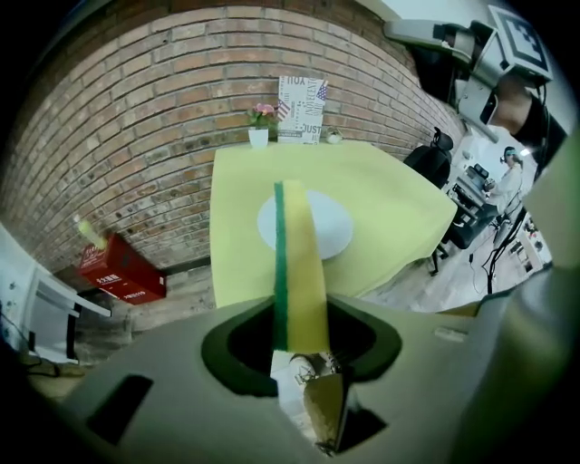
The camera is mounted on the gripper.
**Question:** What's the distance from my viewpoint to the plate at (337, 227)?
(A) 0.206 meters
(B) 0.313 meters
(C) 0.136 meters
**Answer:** (A)

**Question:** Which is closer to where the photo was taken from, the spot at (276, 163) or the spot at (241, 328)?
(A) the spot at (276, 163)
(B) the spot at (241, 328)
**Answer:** (B)

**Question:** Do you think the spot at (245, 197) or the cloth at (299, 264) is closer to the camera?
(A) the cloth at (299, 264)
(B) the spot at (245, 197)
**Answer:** (A)

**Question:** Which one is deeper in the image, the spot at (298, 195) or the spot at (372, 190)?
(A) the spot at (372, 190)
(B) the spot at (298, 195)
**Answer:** (A)

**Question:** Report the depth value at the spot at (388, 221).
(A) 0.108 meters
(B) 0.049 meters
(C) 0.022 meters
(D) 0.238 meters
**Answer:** (D)

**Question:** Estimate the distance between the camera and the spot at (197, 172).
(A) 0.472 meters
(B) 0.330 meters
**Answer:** (A)

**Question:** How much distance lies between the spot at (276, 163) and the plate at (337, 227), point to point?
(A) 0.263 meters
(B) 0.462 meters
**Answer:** (A)

